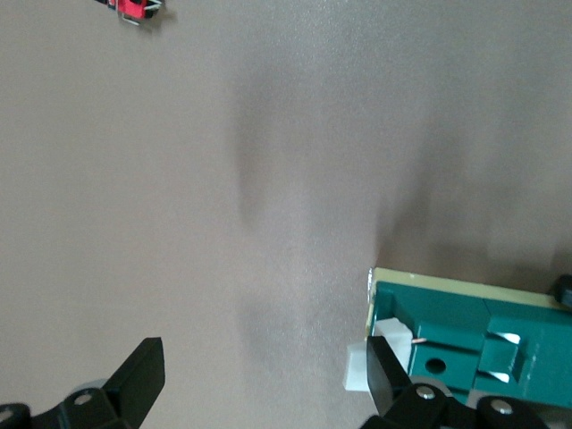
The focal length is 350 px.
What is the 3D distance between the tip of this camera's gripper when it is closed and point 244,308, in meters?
0.06

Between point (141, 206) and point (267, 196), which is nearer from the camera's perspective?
point (267, 196)

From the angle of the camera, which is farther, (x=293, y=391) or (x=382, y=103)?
(x=293, y=391)

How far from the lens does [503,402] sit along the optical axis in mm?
94

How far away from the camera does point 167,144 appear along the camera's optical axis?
0.20 metres

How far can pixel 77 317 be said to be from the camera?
26.6cm

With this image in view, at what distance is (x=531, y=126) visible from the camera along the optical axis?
0.515 feet

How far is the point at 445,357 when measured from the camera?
147 millimetres

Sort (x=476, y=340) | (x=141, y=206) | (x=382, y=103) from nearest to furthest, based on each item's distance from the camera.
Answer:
(x=476, y=340), (x=382, y=103), (x=141, y=206)

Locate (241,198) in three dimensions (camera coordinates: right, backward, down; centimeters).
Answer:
(-2.7, -20.3, -1.0)

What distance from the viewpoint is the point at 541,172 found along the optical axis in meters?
0.16

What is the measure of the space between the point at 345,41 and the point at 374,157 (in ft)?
0.19

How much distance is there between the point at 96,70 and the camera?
0.661 feet

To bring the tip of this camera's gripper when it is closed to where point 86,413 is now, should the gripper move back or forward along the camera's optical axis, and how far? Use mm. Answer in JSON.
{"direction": "back", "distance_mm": 68}

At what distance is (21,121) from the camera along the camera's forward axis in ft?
0.74

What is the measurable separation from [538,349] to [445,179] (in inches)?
3.34

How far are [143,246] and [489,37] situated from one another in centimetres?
22.5

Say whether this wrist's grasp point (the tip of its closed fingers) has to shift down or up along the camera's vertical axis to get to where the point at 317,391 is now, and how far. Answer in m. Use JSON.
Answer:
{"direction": "down", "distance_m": 0.057}

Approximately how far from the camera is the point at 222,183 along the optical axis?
203 millimetres

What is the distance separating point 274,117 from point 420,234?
9.9cm

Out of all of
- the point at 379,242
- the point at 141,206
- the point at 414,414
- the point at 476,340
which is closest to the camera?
the point at 414,414

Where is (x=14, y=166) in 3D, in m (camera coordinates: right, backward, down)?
(-0.190, -0.238, -0.034)

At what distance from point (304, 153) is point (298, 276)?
0.07 meters

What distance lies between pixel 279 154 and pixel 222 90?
46 mm

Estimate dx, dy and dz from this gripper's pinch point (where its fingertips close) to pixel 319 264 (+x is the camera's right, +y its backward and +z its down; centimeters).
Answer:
(2.9, -3.9, -3.1)

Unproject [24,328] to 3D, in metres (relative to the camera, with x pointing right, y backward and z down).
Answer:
(-0.219, -0.284, 0.093)
